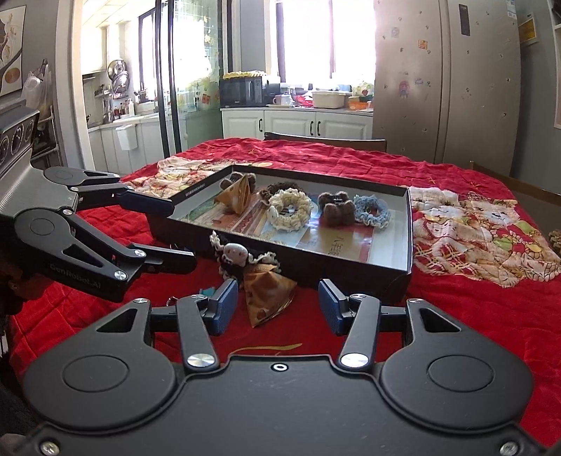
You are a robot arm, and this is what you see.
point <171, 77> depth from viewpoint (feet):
5.5
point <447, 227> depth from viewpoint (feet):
1.0
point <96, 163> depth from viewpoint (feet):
10.0
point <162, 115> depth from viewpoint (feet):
5.9
